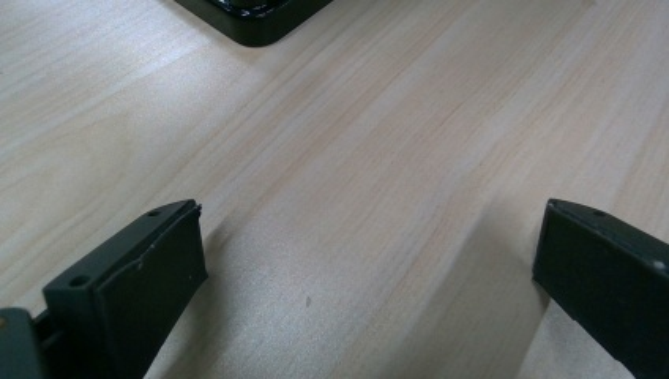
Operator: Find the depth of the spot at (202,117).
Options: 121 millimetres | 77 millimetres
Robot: 121 millimetres
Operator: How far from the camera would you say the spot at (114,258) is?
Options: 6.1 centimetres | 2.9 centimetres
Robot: 6.1 centimetres
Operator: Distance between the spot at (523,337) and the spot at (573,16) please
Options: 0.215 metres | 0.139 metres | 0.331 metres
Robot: 0.139 metres
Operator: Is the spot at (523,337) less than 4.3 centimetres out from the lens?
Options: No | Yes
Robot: No
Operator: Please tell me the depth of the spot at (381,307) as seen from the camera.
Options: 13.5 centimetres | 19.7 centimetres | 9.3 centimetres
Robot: 9.3 centimetres
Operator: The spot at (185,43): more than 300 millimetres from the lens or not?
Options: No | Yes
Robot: No
